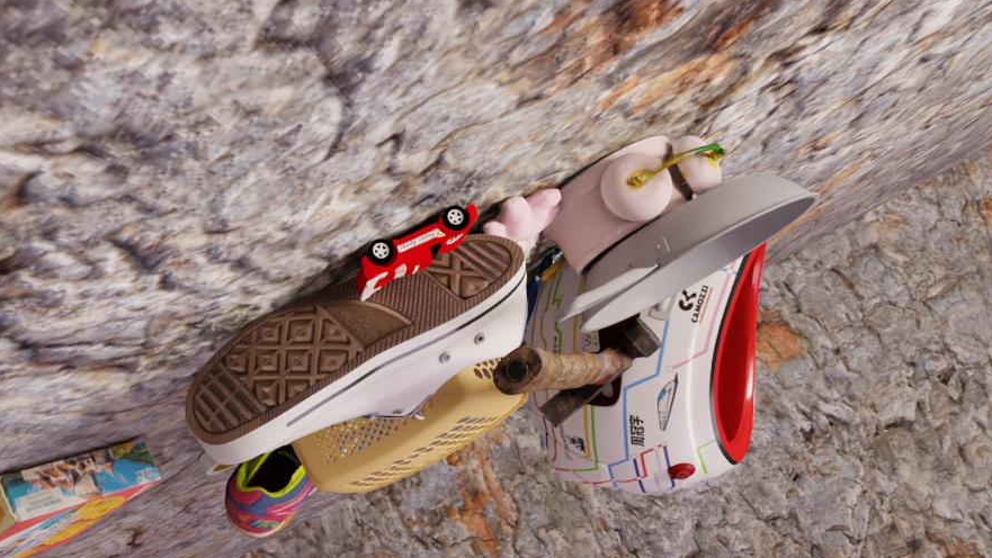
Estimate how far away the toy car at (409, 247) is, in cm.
66.8
